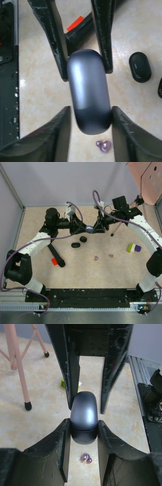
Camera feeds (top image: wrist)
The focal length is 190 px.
Q: the depth at the case at (88, 90)? Measure in mm.
A: Estimated at 119 millimeters.
Q: depth of point (66, 12)
Measure in mm.
A: I'd say 509 millimeters.
Q: Along the viewing direction, how far away is point (31, 120)? Measure in mm.
A: About 460 millimeters.
Q: What is the depth value of point (128, 88)? Measure in mm.
A: About 392 millimeters.
Q: Could you tell me how far apart point (143, 147) and the case at (88, 90) really are? Measure in mm.
A: That's roughly 57 millimeters.
